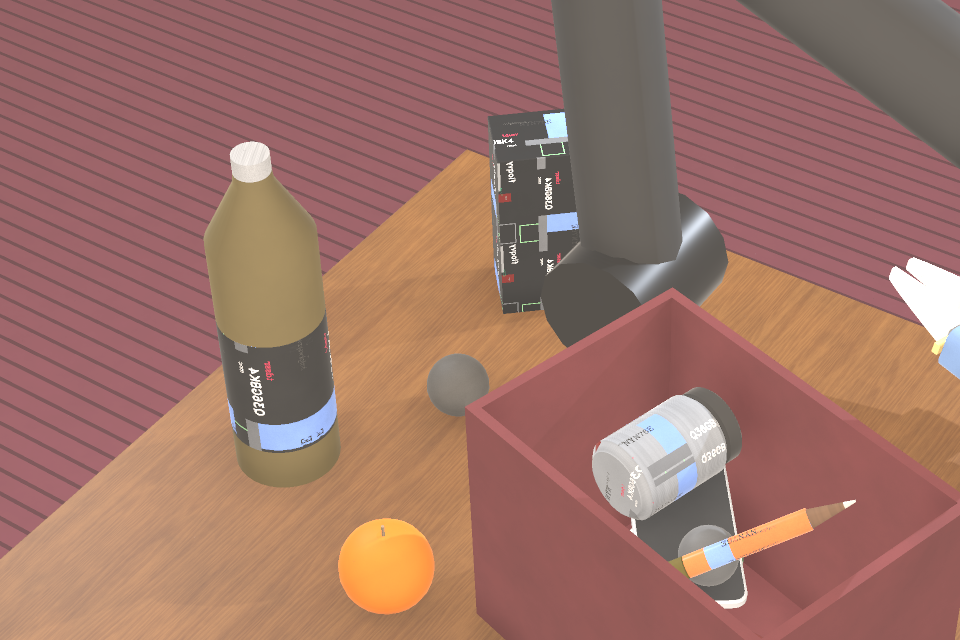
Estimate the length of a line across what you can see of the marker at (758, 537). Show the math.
True span ≈ 12.9 cm
Opposite edges: (678, 569), (855, 500)
Span in pixels = √((855 − 678)² + (569 − 500)²) = 190 px
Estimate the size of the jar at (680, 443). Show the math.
True span ≈ 11.0 cm
Opposite edges: (602, 492), (732, 412)
Span in pixels = √((732 − 602)² + (492 − 412)²) = 153 px
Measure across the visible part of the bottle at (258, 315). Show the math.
True span ≈ 8.6 cm
Opposite edges: (216, 320), (325, 308)
Span in pixels = √((325 − 216)² + (320 − 308)²) = 110 px
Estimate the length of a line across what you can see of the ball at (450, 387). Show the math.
True span ≈ 5.1 cm
Opposite edges: (434, 404), (478, 361)
Span in pixels = √((478 − 434)² + (404 − 361)²) = 62 px
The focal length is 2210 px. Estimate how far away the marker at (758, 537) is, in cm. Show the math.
Depth = focal length × true span / span in pixels = 2210 × 12.9 / 190 = 150.0 cm
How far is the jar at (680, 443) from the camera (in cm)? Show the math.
Depth = focal length × true span / span in pixels = 2210 × 11.0 / 153 = 158.9 cm
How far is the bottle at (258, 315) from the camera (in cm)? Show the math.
Depth = focal length × true span / span in pixels = 2210 × 8.6 / 110 = 172.8 cm
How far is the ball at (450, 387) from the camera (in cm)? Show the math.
Depth = focal length × true span / span in pixels = 2210 × 5.1 / 62 = 181.8 cm
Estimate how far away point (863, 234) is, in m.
3.378
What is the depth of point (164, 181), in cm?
354.6
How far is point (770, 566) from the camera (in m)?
1.712
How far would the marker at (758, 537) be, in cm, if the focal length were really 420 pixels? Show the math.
Depth = focal length × true span / span in pixels = 420 × 12.9 / 190 = 28.5 cm
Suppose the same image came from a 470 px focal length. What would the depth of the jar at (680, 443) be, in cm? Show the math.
Depth = focal length × true span / span in pixels = 470 × 11.0 / 153 = 33.8 cm
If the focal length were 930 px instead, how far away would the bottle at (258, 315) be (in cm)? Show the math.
Depth = focal length × true span / span in pixels = 930 × 8.6 / 110 = 72.7 cm
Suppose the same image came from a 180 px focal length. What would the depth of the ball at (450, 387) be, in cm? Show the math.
Depth = focal length × true span / span in pixels = 180 × 5.1 / 62 = 14.8 cm
